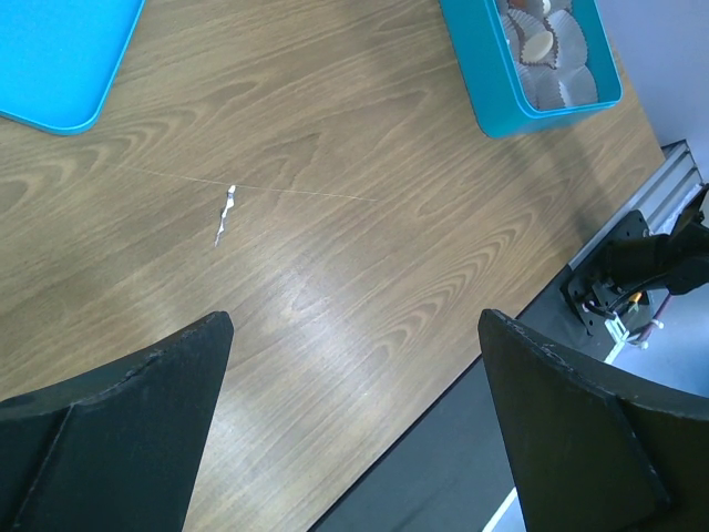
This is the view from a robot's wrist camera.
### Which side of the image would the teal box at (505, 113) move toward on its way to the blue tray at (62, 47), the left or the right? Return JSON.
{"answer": "left"}

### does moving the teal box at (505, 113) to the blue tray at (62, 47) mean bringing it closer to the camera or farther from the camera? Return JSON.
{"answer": "closer"}

